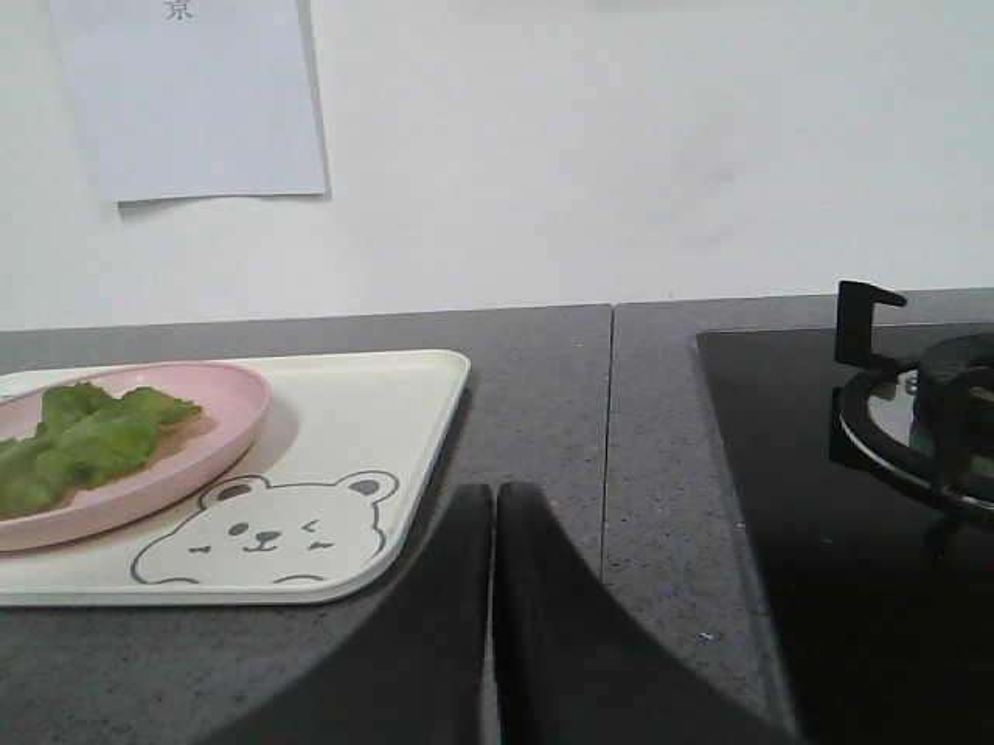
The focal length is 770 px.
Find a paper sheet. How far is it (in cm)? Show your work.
Pixel: (193, 93)
Edges: (74, 104), (317, 91)
Span in pixels = √((317 - 74)² + (104 - 91)²) = 243 px
Real span ≈ 21.8 cm
Distance = focal length · real span / span in pixels = 770 · 21.8 / 243 = 69.1 cm
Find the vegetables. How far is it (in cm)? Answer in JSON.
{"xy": [87, 441], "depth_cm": 42.8}
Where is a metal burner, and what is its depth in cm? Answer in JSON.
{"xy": [926, 412], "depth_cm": 38.8}
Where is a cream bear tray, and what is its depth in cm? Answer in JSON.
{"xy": [382, 412], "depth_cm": 48.8}
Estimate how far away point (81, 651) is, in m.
0.303
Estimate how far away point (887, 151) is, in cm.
60.6
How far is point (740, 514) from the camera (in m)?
0.352
